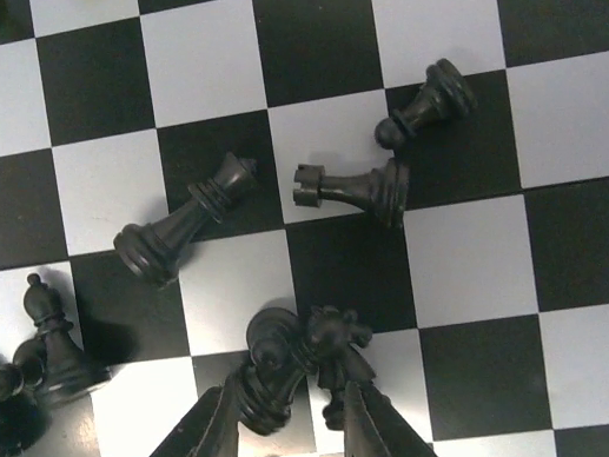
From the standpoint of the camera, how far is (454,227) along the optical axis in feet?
0.41

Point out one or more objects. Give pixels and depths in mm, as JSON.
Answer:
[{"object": "black knight", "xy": [341, 337], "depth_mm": 109}]

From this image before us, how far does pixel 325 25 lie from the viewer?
0.412 feet

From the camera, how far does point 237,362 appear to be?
0.13m

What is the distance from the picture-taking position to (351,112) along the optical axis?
12.5 centimetres

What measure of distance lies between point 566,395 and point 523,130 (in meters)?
0.07

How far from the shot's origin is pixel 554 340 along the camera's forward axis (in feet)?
0.40

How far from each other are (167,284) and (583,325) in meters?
0.11

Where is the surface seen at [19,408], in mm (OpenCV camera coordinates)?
(-84, 53, 128)

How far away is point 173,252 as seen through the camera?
0.12m

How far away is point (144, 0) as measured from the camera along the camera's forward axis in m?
0.13

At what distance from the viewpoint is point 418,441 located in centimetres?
6.6

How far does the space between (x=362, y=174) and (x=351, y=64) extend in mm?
32

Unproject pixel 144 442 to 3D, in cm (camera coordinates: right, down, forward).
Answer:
(-4.6, 6.2, 12.7)
